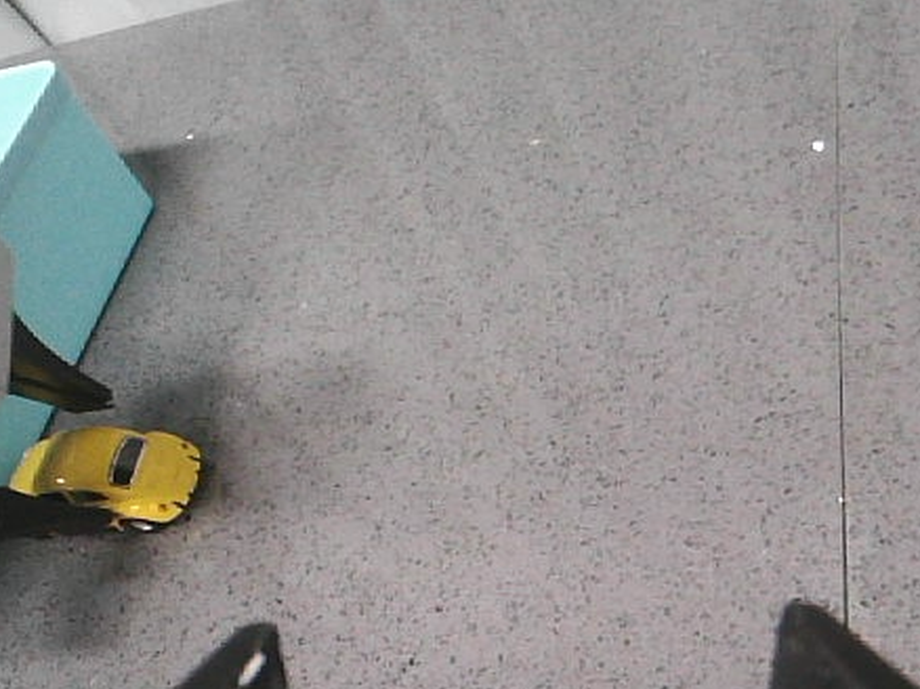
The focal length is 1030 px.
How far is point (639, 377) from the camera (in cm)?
44.4
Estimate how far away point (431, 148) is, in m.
0.577
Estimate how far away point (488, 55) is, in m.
0.603
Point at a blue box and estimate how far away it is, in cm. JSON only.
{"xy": [5, 160], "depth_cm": 52.8}
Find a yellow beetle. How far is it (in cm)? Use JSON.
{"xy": [139, 475], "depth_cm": 47.1}
